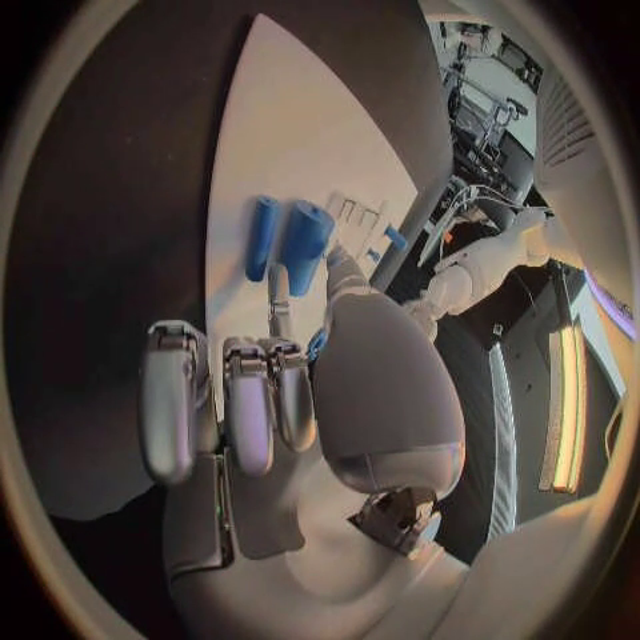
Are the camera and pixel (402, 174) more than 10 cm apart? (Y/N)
Y.
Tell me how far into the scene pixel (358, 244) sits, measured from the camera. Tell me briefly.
About 20.9 cm.
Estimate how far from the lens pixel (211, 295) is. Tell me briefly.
Estimated at 12.3 cm.
